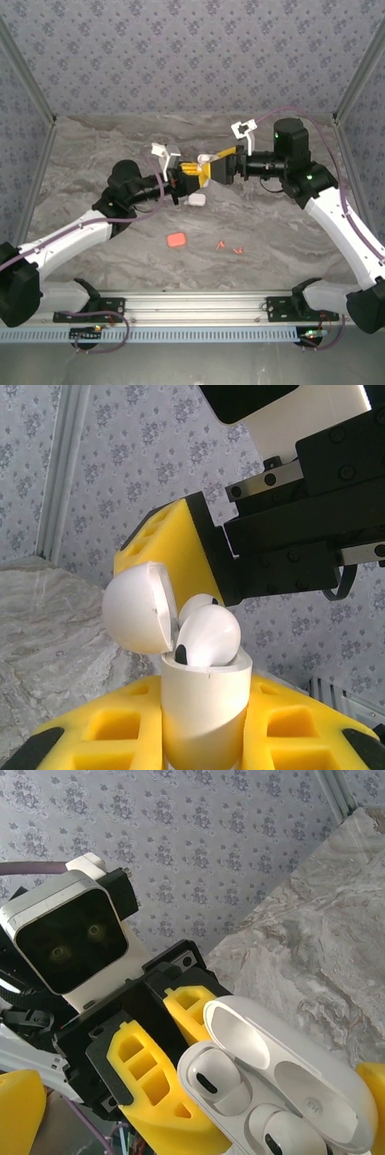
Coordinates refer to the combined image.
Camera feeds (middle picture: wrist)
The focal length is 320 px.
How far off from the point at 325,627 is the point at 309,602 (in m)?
0.065

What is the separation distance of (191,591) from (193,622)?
6.9 centimetres

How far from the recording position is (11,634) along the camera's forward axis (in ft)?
1.700

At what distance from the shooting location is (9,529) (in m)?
0.702

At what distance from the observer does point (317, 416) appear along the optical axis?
5.23 inches

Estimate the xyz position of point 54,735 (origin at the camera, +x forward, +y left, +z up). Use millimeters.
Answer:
(60, 27, -30)

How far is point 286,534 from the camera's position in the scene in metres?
0.151

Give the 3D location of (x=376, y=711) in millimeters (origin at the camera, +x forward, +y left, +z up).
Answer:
(665, -396, -289)

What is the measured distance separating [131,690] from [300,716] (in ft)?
0.132

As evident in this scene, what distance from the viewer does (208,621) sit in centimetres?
7.4

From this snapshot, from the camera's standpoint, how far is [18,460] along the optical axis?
25.46 inches

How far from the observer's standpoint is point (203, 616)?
2.96 inches

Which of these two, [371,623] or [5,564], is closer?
[371,623]

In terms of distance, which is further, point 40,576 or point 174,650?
point 40,576

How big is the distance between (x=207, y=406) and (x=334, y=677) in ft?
2.105

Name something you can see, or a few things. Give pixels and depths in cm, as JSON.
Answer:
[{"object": "white charging case", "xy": [203, 714], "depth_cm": 6.5}]

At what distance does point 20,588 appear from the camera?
63.5 cm

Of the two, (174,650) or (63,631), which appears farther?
(63,631)
